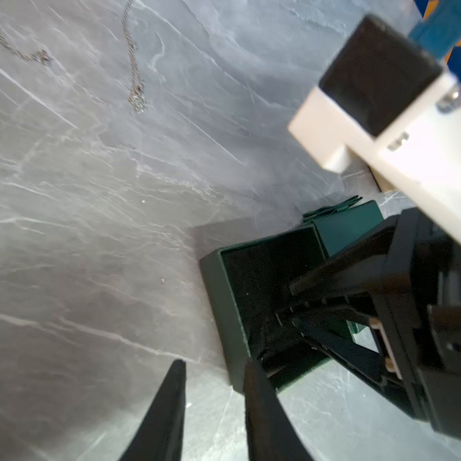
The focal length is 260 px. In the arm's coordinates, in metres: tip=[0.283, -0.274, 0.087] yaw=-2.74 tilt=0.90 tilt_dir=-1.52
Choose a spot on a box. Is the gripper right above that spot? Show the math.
Box: pixel (215, 286)
Going straight down, the gripper lands at: (169, 355)
Offset right in the image ≈ 0.024 m
Offset up in the image ≈ 0.038 m
Image right, in the arm's axes = (cos(yaw), sin(yaw)) = (cos(-2.74), sin(-2.74)) = (-0.920, -0.391)
Image up, in the arm's axes = (-sin(yaw), cos(yaw)) = (0.391, -0.920)
Move = offset right × image right + offset up × image up = 0.024 × (-0.920, -0.391) + 0.038 × (0.391, -0.920) = (-0.007, -0.044) m
Goal = tip + move = (0.283, -0.274) + (-0.007, -0.044) = (0.276, -0.318) m
Distance to move = √((-0.007)² + (-0.044)²) = 0.045 m
Lined up (within 0.02 m)? 0.045 ≥ 0.02, so no
